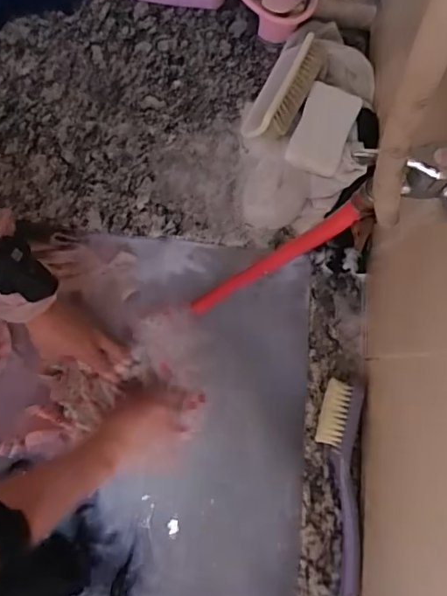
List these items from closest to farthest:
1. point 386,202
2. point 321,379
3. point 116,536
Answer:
point 386,202 < point 321,379 < point 116,536

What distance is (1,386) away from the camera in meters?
0.687

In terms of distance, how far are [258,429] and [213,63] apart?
18.84 inches

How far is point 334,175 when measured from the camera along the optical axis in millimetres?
594

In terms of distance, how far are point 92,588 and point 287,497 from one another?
258mm

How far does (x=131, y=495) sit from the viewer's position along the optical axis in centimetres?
69.0

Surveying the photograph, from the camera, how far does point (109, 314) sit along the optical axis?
0.705 meters

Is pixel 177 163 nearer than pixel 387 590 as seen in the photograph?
Yes

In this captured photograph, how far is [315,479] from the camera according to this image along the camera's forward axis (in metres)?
0.583

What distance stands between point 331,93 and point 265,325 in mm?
318

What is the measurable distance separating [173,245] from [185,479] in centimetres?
30.2

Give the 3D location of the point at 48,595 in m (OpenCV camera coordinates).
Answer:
(-0.205, 0.339, 0.654)

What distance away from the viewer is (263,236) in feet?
2.028

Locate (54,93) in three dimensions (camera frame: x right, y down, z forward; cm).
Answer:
(-21.3, -26.0, 62.1)

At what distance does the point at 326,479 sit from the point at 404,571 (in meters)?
0.245

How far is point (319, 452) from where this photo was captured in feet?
1.903

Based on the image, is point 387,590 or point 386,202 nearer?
point 386,202

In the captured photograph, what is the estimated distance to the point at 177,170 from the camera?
62.0 centimetres

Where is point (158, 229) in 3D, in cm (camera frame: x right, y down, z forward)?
(-7.7, -8.4, 60.6)

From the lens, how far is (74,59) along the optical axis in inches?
24.73

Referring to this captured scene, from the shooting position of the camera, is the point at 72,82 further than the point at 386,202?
Yes

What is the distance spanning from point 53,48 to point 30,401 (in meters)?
0.457

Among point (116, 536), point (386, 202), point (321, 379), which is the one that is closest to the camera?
point (386, 202)
